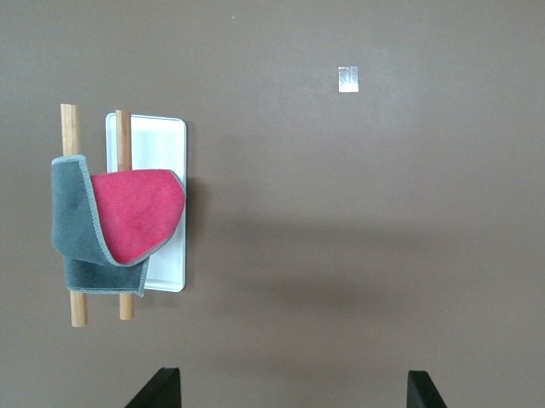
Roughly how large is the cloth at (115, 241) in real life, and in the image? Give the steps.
True size ≈ 13.5 cm
Endpoints: (114, 292), (118, 173)
Size in pixels = √((118 - 114)² + (292 - 173)²) = 119 px
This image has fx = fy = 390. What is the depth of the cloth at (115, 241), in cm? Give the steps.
Distance = focal length × true size / size in pixels = 390 × 13.5 / 119 = 44.2 cm
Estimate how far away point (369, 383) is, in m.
0.574
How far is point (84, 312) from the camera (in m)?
0.428
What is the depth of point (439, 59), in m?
0.477
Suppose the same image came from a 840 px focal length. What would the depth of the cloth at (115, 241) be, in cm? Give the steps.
Distance = focal length × true size / size in pixels = 840 × 13.5 / 119 = 95.3 cm
